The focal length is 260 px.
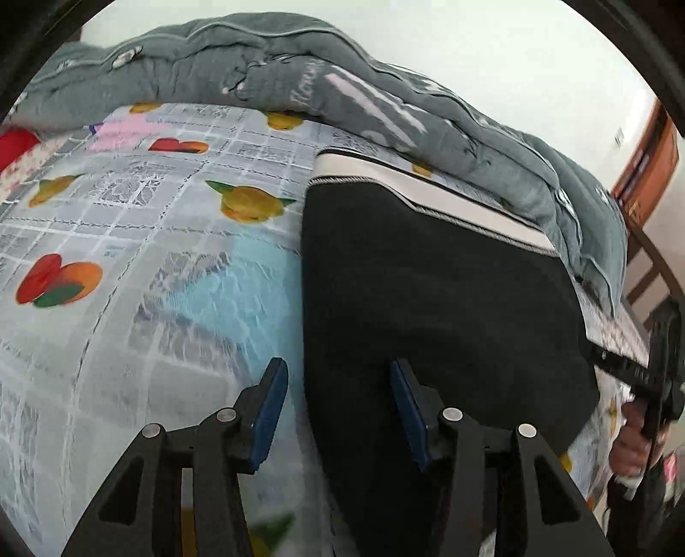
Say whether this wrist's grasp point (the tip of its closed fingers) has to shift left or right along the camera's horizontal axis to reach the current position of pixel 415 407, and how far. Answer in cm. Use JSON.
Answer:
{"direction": "right", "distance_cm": 2.7}

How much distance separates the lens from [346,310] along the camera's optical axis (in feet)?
0.41

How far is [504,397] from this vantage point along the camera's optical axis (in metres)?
0.12

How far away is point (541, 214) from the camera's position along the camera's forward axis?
0.45m

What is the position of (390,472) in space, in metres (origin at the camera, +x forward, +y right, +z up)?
(0.088, 0.021, -0.070)

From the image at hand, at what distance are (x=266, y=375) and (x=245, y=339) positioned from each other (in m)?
0.03

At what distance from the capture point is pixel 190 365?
0.10 meters

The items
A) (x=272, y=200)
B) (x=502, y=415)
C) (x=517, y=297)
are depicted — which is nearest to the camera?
(x=502, y=415)

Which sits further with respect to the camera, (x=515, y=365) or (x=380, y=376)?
(x=515, y=365)

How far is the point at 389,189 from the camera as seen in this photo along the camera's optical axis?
191 millimetres

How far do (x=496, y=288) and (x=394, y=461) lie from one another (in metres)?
0.14

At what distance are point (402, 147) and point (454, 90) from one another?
0.41 metres

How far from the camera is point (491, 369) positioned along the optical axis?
4.95 inches

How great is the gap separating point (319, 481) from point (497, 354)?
0.12 m

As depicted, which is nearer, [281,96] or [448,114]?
[281,96]

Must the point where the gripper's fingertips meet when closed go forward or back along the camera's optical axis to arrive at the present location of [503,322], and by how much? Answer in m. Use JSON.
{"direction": "forward", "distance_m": 0.021}

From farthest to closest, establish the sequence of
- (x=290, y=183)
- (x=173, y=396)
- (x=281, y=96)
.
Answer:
(x=281, y=96)
(x=290, y=183)
(x=173, y=396)

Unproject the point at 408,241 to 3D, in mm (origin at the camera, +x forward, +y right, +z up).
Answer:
(162, 45, 36)

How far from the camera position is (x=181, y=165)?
204mm

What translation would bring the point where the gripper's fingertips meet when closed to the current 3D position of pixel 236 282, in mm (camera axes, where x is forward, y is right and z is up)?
(9, -56, 43)

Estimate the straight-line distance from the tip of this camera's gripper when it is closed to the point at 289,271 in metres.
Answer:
0.07

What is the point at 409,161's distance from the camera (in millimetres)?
395

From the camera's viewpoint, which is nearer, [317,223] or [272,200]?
[317,223]

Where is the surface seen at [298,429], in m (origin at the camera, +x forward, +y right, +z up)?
(0.100, -0.017, -0.056)

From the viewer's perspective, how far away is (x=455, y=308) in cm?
14.1

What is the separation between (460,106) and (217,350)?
51.4cm

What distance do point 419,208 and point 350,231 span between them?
0.246 feet
